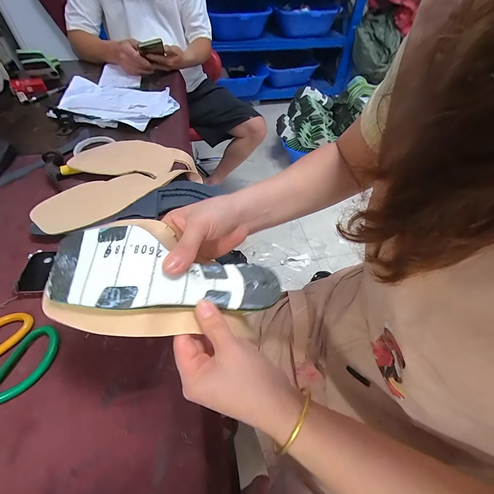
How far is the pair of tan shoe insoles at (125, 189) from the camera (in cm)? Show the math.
Edge pixels: (29, 217), (191, 156)
Actual span ≈ 36.7 cm
Apparent span = √((191 - 29)² + (217 - 156)²) = 173 px
Focal length ≈ 250 px
Distance = focal length × actual span / apparent span = 250 × 36.7 / 173 = 53.0 cm
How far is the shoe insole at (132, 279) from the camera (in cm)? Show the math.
Edge pixels: (45, 285), (280, 285)
Actual span ≈ 24.2 cm
Apparent span = 280 - 45 = 235 px
Distance = focal length × actual span / apparent span = 250 × 24.2 / 235 = 25.7 cm
